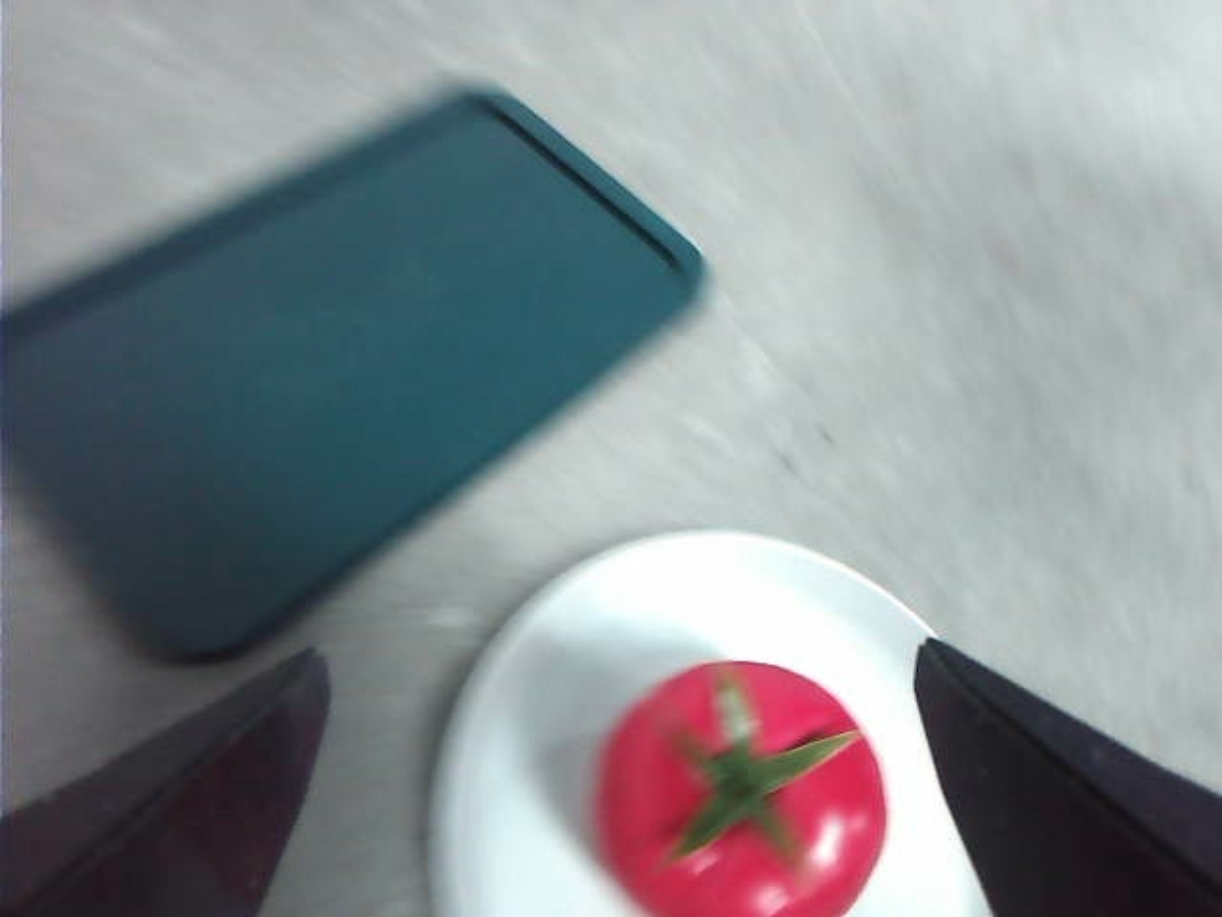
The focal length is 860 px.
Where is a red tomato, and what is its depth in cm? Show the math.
Pixel: (739, 803)
Opposite edges: (598, 789), (881, 789)
Size in the image = 881 - 598 = 283 px
True size ~ 7.6 cm
Depth = focal length * true size / size in the image = 860 * 7.6 / 283 = 23.1 cm
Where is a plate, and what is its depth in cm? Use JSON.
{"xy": [659, 606], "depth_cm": 30.5}
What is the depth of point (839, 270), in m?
0.41
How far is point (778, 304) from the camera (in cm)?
39.4
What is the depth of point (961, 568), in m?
0.34
